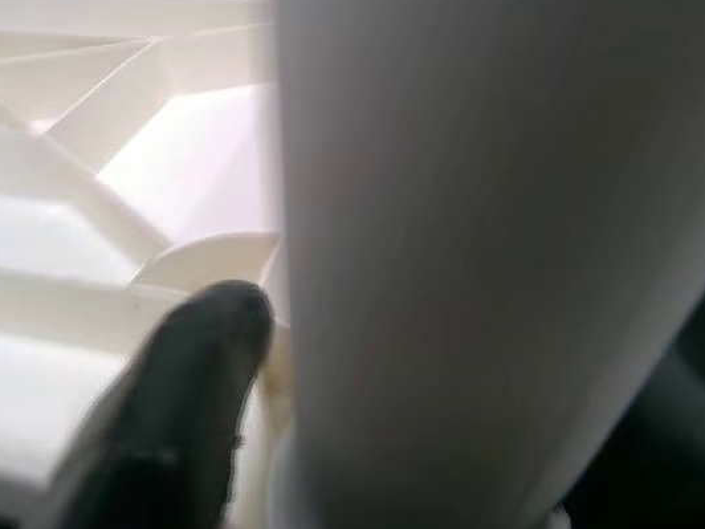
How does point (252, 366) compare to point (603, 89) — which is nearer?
point (603, 89)

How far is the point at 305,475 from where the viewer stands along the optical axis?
74mm

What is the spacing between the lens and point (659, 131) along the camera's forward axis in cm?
4.1

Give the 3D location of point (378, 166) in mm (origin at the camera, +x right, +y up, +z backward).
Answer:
(2, 9, -46)

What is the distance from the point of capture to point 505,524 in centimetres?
6.7

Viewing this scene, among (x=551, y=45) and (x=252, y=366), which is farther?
(x=252, y=366)

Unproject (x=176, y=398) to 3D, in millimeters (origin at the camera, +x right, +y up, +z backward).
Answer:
(-20, -16, -62)

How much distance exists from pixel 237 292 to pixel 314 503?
0.037 m

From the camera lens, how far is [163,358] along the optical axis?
6.5 cm

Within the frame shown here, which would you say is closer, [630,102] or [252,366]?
[630,102]

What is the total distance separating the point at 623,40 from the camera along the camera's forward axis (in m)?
0.038

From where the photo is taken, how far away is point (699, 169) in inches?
1.74

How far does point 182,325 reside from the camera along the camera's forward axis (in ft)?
0.240

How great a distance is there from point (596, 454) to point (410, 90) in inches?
1.81

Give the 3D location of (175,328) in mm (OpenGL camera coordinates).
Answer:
(-24, -9, -72)

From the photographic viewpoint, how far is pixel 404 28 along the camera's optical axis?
0.040 metres

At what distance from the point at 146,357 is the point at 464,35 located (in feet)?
0.171

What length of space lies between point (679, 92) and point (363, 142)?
0.079ft

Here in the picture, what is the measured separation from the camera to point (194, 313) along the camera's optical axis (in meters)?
0.079
